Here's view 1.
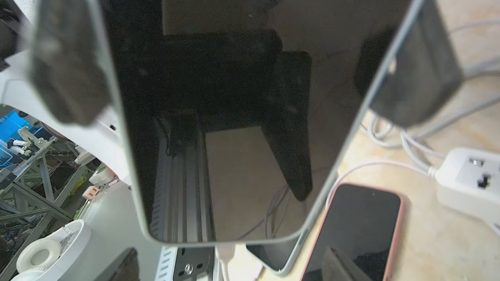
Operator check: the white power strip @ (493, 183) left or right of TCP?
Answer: Right, that's it.
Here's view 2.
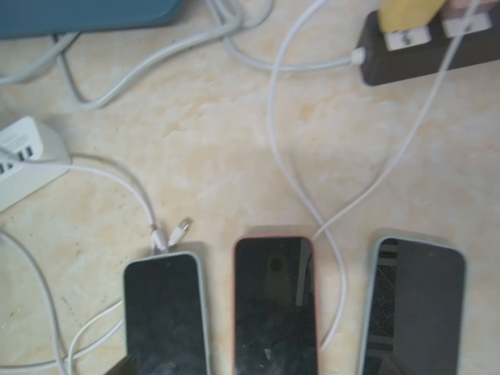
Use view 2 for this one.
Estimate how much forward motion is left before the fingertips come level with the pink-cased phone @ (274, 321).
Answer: That'd be 83 mm.
